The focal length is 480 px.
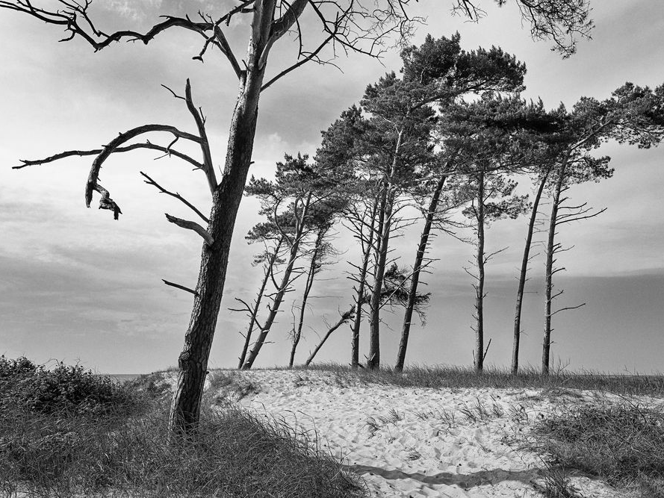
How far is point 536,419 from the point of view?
7.50 m

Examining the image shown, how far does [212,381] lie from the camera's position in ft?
45.9

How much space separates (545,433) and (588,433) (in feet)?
1.92

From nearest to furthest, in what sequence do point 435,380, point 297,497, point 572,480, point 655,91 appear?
point 297,497
point 572,480
point 435,380
point 655,91

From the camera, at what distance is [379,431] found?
306 inches

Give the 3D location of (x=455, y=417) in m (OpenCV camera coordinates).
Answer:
(2.12, 2.88, 8.12)

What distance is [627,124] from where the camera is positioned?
1675 centimetres

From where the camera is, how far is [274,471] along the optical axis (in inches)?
197

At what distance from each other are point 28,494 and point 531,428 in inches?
258

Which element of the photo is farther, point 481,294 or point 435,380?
point 481,294

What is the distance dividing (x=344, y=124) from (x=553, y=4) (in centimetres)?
1172

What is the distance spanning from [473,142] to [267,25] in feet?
34.4

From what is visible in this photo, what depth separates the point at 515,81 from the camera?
56.1ft

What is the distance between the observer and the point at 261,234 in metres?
22.6

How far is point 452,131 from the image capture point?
16.0 m

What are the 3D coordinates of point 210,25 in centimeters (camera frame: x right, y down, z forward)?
(-164, -303, 649)

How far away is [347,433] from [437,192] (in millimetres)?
10855

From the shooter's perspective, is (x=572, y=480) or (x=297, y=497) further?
(x=572, y=480)

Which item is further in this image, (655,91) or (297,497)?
(655,91)

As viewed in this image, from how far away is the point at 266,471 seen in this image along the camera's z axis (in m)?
5.11

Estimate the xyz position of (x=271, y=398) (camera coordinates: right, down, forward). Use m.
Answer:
(-1.48, 3.66, 11.75)

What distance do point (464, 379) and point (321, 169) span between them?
38.0 ft

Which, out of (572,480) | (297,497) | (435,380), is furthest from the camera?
(435,380)
